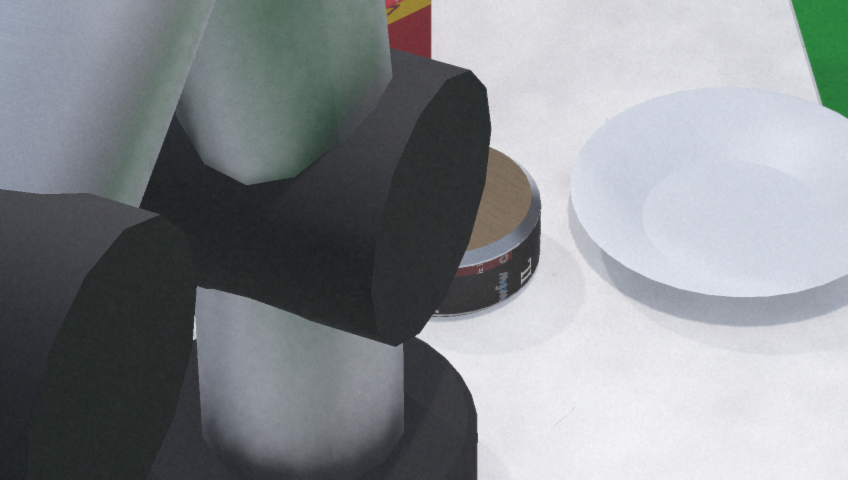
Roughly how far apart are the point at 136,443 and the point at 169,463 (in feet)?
1.031

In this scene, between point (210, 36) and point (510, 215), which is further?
point (510, 215)

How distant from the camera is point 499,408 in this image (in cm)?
149.5

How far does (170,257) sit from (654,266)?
0.480 m

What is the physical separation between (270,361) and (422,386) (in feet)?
0.337

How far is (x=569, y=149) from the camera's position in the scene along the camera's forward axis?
1624 mm

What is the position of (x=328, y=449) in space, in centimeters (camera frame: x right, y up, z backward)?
(-3.6, -8.0, -139.9)

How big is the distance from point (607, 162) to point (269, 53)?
0.361m

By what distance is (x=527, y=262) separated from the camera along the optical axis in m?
1.541

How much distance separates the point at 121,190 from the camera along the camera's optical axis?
43.22 inches

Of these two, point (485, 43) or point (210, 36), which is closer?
point (210, 36)

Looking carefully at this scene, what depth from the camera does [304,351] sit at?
1364mm

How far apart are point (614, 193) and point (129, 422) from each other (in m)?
0.519

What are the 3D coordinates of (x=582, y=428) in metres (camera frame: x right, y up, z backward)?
(0.064, -0.076, -1.486)

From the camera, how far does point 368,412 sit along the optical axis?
1.398 meters

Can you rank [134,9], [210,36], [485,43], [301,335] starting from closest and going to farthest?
1. [134,9]
2. [210,36]
3. [301,335]
4. [485,43]

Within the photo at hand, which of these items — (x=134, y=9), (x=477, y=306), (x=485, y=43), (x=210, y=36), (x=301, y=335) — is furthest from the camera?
(x=485, y=43)

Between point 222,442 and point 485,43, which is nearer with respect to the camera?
point 222,442

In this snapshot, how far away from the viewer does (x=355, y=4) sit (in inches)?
49.70

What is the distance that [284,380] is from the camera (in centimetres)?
137.4

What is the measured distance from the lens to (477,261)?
1.518m

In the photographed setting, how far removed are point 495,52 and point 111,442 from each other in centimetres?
61.9

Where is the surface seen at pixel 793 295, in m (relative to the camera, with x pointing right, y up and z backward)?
(0.156, -0.023, -1.548)
